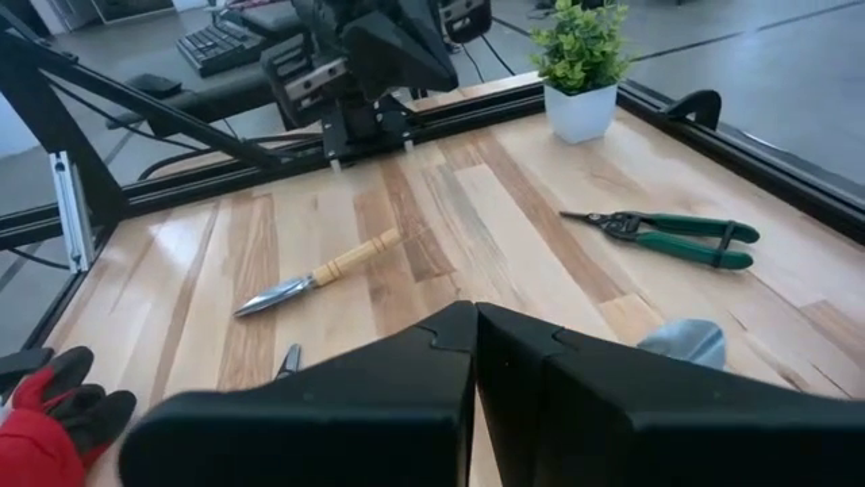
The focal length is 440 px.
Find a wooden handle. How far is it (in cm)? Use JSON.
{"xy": [329, 272], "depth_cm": 42.2}
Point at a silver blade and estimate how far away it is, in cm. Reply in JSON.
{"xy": [289, 288], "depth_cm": 41.3}
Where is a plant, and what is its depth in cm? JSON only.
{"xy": [581, 65], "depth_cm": 49.2}
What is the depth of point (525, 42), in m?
3.403
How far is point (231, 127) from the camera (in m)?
0.841
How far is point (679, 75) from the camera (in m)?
2.670
